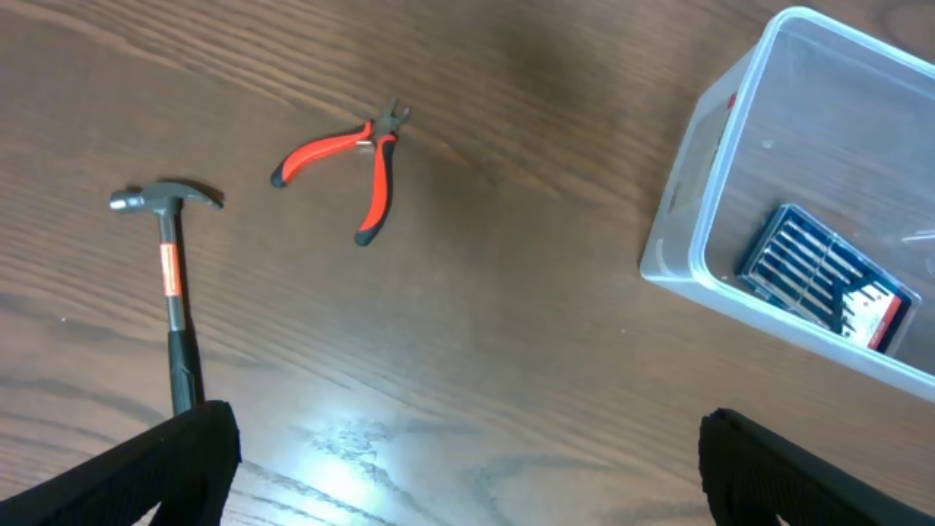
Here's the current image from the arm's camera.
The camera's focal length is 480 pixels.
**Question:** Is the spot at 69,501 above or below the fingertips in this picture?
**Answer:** below

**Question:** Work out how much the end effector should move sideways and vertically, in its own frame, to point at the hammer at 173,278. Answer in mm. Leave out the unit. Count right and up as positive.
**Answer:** -203, -79

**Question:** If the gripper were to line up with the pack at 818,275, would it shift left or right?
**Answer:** right

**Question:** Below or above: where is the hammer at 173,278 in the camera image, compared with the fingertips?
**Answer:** above

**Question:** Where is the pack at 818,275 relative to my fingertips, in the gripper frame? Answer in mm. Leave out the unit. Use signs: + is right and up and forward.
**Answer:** 265, -93, 246

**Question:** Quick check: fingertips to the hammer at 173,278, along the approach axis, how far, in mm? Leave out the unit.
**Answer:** 214

